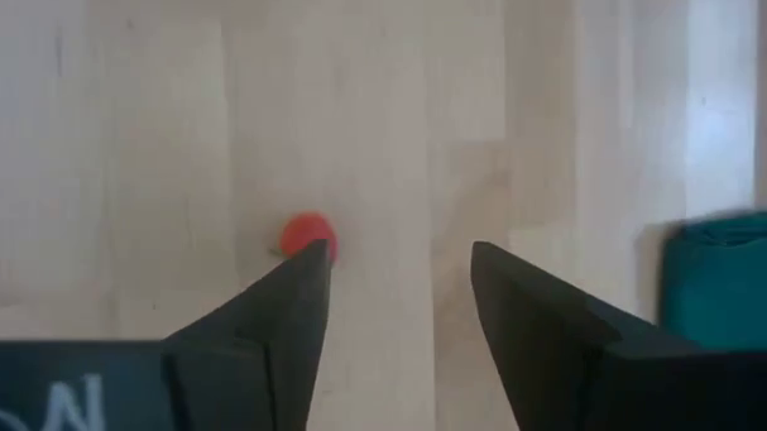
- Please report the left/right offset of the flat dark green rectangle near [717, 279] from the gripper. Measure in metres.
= right by 0.218
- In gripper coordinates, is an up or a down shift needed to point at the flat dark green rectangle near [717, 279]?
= down
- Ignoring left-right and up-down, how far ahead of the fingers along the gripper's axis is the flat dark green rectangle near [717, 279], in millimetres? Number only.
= 134
